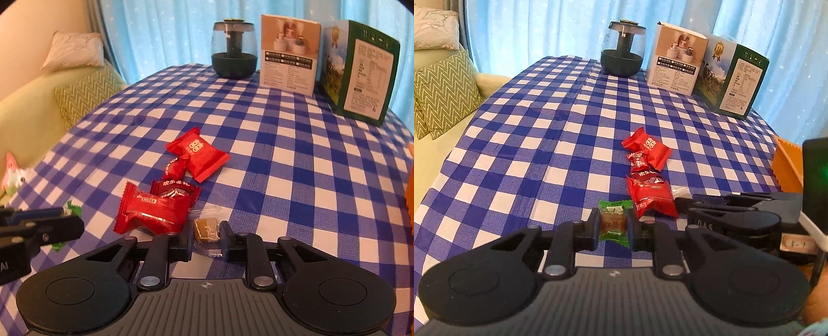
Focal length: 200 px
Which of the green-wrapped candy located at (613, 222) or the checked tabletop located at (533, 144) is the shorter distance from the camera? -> The green-wrapped candy.
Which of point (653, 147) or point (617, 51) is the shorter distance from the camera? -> Point (653, 147).
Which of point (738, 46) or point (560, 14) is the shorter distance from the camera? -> Point (738, 46).
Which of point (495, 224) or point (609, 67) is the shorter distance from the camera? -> Point (495, 224).
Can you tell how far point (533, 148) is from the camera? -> ~271 millimetres.
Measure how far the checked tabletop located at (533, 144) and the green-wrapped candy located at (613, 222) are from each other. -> ~199 millimetres.
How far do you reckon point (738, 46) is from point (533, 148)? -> ~491 millimetres.
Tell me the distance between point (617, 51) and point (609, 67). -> ~60 millimetres.
